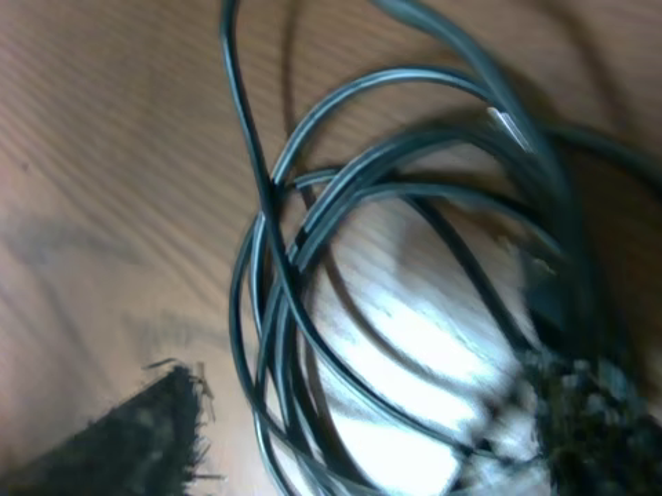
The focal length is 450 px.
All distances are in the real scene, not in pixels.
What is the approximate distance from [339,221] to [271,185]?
3.0cm

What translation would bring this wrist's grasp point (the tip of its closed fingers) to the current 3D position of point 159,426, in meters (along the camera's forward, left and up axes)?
(-0.012, 0.037, 0.002)

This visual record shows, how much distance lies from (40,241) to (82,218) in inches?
1.44

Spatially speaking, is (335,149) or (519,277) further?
(335,149)

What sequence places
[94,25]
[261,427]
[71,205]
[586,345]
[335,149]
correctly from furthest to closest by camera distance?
[71,205]
[94,25]
[261,427]
[335,149]
[586,345]

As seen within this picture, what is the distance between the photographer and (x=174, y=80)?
183mm

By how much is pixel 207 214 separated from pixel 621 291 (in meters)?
0.146

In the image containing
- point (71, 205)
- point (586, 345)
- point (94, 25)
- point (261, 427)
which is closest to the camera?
point (586, 345)

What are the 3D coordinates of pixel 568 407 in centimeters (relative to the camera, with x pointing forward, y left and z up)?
(7.6, -4.2, -2.8)

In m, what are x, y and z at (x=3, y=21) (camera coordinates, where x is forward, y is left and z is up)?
(0.233, 0.164, 0.114)

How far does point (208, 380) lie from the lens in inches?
7.51

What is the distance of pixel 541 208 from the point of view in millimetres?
122

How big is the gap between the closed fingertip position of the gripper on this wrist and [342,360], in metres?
0.065

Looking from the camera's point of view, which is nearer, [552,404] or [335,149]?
[552,404]

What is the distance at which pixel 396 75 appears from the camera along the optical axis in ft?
0.453

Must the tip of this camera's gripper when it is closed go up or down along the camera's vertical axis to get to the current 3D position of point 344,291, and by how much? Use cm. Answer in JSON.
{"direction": "up", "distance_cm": 1.9}

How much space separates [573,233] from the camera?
4.63 inches

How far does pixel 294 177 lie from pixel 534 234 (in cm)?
8.3

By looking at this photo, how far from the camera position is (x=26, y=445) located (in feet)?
0.864

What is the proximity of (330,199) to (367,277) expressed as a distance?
0.029 meters

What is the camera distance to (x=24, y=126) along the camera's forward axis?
23.4 cm

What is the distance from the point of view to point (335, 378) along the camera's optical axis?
0.529ft

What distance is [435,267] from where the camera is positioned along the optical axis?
0.458 feet

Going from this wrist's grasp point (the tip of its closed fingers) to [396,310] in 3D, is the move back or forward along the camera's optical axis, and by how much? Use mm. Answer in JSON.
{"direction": "forward", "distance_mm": 53}

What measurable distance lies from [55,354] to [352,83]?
20.9 cm

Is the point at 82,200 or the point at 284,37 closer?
the point at 284,37

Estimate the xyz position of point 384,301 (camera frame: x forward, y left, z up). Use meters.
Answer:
(0.149, -0.018, -0.018)
